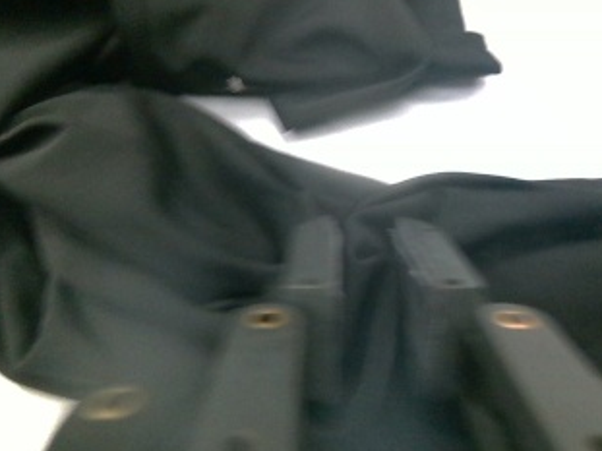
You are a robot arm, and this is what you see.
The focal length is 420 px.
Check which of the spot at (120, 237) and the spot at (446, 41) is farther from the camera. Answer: The spot at (446, 41)
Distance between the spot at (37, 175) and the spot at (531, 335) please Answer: About 14.1 centimetres
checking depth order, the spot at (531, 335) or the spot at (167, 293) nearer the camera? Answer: The spot at (531, 335)
